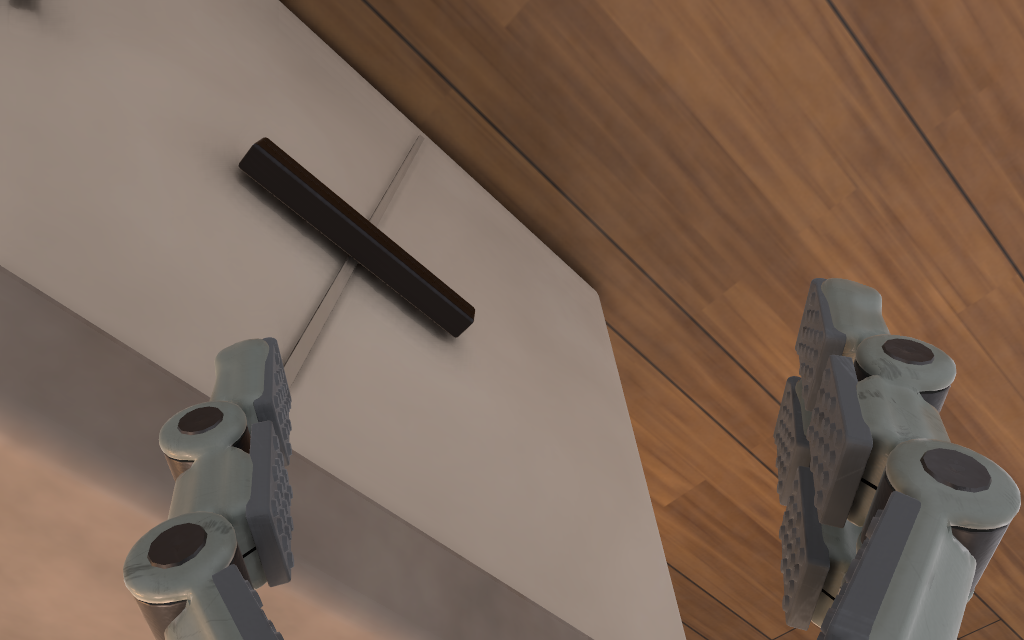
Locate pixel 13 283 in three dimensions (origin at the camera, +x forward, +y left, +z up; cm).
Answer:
(27.2, 22.1, 1.6)

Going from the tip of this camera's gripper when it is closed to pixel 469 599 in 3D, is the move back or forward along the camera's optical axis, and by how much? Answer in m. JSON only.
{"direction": "forward", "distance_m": 0.202}

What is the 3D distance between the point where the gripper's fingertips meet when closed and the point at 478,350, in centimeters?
53.4

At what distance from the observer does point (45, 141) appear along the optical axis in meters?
0.413

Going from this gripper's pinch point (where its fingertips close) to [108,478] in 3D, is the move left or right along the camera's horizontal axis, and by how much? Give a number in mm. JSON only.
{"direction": "left", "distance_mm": 172}

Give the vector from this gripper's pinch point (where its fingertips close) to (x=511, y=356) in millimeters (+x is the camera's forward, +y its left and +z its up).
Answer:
(585, 6, -33)

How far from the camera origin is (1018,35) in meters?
1.013

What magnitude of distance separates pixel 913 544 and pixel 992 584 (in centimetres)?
218.7

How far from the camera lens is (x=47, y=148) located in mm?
410

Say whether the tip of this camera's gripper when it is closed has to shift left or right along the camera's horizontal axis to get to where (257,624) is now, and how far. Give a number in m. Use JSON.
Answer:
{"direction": "left", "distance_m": 0.039}

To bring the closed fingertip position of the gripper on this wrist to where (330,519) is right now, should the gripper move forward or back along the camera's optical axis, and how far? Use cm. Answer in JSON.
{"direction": "forward", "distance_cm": 16.8}

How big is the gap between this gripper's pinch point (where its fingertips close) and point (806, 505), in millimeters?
63

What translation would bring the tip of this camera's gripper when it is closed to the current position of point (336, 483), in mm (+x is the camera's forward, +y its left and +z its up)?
(188, 101, -78)

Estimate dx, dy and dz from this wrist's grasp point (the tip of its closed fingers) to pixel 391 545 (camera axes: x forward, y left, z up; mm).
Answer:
(187, 71, -111)

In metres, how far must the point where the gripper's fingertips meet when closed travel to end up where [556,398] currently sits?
0.608

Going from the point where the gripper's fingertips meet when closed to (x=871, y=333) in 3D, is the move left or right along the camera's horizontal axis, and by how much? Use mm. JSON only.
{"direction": "right", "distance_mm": 60}

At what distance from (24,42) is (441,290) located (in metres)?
0.379

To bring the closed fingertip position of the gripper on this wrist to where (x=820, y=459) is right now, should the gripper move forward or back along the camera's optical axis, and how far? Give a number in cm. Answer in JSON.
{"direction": "back", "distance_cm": 4.3}

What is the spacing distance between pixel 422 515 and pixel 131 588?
37.1 centimetres

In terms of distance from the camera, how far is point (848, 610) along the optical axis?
0.065 metres
